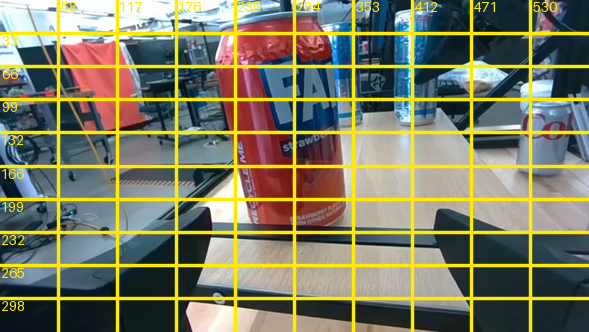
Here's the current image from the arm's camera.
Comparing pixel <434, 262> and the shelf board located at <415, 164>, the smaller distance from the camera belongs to pixel <434, 262>.
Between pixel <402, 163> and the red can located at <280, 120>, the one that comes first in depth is the red can located at <280, 120>.
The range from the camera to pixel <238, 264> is 0.170 m.
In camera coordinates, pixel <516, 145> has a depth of 0.665 m.
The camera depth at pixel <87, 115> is 4.165 m.
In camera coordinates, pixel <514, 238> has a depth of 0.080 m.
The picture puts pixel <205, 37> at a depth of 4.835 m.
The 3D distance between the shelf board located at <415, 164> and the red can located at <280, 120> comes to 0.165 m.
